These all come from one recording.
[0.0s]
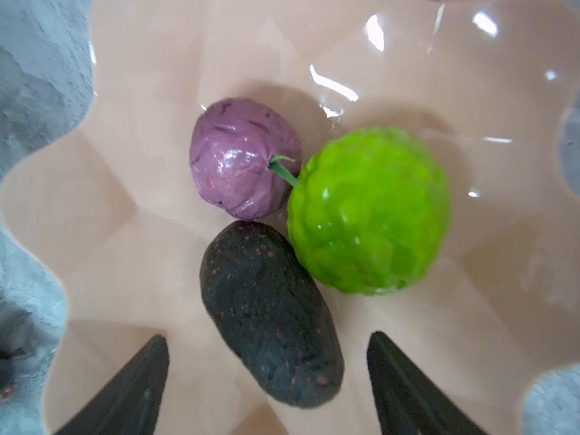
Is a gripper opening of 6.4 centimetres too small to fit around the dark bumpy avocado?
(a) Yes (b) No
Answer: b
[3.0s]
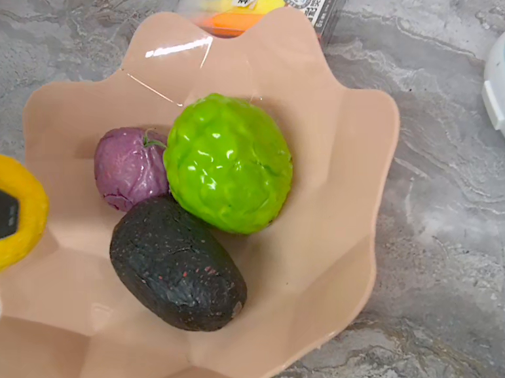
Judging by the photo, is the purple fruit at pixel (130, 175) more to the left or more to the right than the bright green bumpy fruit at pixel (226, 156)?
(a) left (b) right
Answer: a
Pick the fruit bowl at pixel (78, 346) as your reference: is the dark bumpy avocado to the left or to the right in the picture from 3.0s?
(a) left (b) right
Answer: b
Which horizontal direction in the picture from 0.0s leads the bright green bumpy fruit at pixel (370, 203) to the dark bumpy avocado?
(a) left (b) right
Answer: a
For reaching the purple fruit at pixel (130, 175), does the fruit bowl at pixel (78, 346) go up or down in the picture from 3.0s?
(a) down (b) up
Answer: b
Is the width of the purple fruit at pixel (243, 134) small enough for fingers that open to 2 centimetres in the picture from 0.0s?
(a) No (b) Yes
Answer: a
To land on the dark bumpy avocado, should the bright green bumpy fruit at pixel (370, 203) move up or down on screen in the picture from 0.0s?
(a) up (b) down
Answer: b
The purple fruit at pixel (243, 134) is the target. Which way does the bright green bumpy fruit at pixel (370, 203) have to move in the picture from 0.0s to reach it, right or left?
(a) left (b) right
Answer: a
